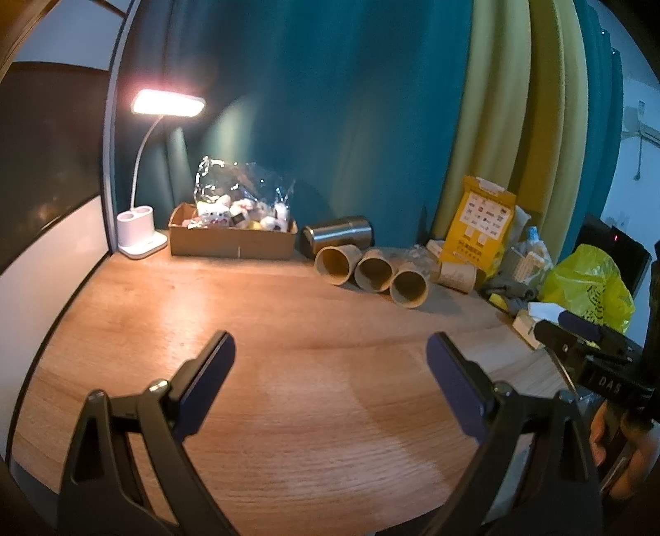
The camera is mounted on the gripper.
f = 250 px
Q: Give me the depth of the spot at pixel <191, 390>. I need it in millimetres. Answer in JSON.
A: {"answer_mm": 71}
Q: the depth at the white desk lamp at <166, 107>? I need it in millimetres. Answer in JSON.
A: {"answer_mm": 309}
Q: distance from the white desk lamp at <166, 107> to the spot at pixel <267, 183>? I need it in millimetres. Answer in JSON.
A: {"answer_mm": 276}
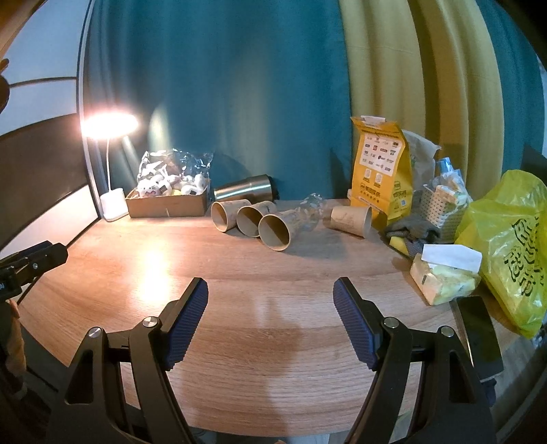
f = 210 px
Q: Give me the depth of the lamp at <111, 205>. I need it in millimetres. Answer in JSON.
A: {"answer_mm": 547}
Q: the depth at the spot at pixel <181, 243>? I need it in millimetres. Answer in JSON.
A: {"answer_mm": 446}
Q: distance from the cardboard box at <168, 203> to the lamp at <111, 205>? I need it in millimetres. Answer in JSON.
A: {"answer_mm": 238}
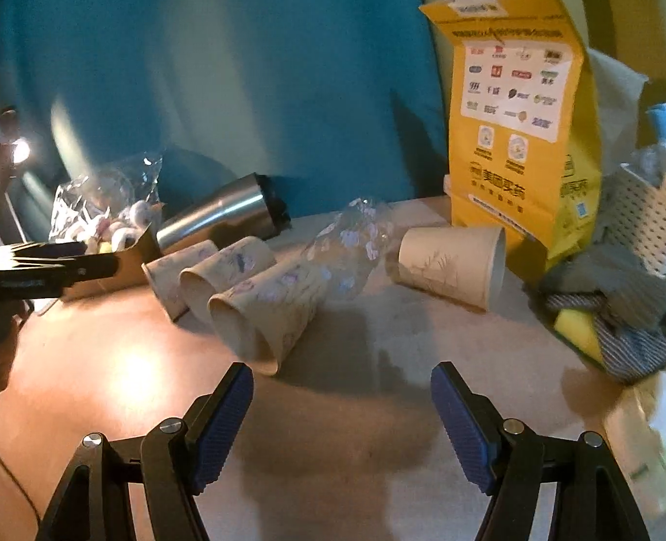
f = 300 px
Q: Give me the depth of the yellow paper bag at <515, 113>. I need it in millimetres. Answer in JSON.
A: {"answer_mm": 188}
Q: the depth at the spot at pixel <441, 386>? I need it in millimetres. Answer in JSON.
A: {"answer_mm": 102}
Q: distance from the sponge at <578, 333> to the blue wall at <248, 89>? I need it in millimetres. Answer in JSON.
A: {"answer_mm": 444}
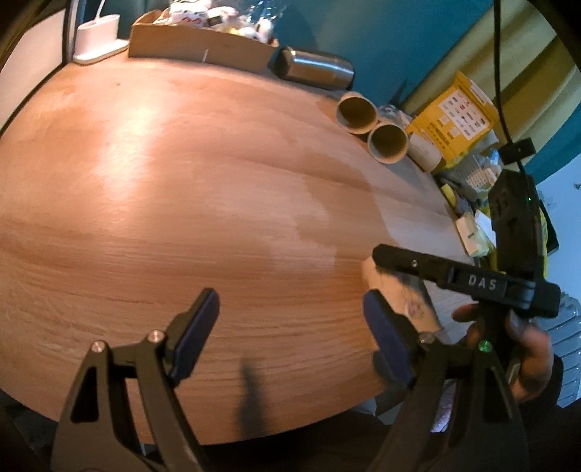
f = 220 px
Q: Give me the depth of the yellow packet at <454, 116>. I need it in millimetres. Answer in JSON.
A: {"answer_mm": 377}
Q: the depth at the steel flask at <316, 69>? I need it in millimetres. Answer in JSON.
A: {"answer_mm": 339}
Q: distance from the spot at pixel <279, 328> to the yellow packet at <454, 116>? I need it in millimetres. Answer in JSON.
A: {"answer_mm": 593}
